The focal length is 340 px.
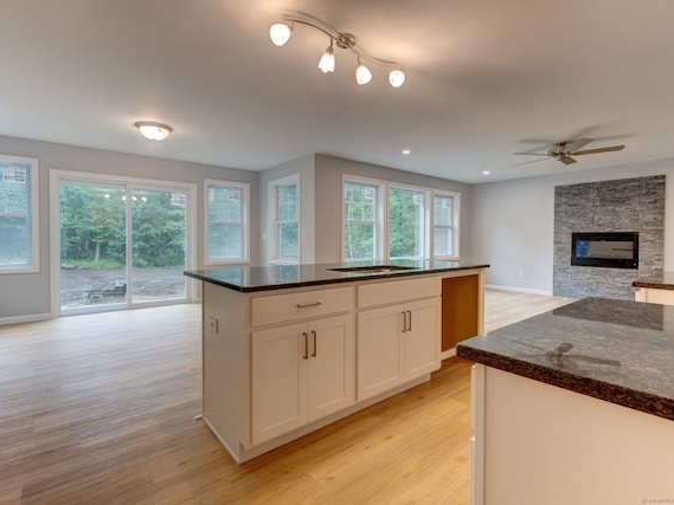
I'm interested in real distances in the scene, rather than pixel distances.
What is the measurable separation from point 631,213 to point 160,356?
7.52 meters

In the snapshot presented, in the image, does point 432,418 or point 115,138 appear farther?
point 115,138

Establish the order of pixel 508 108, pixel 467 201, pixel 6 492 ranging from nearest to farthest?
pixel 6 492, pixel 508 108, pixel 467 201

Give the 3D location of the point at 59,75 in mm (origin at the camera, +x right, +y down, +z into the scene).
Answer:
(-2255, -1444, 2691)

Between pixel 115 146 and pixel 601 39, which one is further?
pixel 115 146

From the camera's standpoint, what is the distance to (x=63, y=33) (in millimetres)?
2162

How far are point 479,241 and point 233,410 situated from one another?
24.8 feet

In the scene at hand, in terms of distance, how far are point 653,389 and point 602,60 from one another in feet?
9.64

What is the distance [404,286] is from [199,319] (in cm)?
328

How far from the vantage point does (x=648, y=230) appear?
19.3 feet

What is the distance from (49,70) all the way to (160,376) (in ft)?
8.55

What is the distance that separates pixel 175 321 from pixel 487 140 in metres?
4.85

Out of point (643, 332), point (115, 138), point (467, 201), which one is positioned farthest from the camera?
point (467, 201)

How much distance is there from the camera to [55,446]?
1.83 metres

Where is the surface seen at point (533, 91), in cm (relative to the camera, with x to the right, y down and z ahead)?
(175, -144, 310)

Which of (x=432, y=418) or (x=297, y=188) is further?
(x=297, y=188)

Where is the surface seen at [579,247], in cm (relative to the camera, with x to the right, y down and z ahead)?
(456, -9, 658)

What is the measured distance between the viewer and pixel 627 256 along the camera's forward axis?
6109mm

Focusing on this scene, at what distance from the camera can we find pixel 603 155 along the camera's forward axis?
544 centimetres

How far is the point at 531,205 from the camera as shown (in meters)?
7.23

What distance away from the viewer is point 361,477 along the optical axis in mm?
1665

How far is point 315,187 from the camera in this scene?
5.26m

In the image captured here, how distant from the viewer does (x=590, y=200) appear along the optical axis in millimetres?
6443
